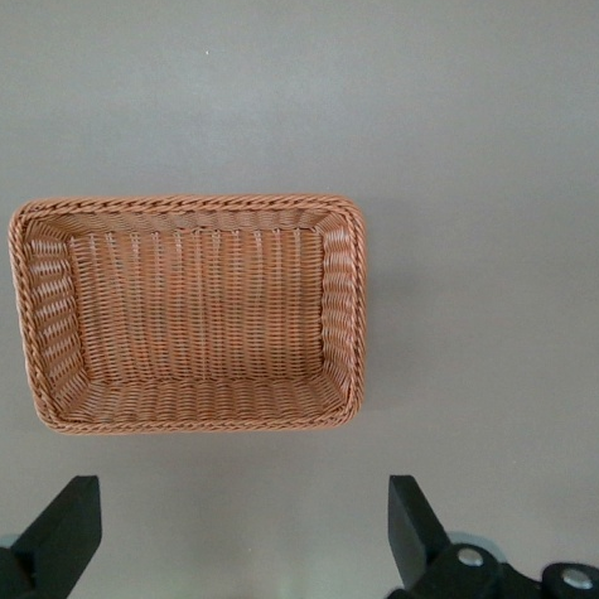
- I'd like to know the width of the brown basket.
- 24.1 cm
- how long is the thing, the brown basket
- 33.9 cm
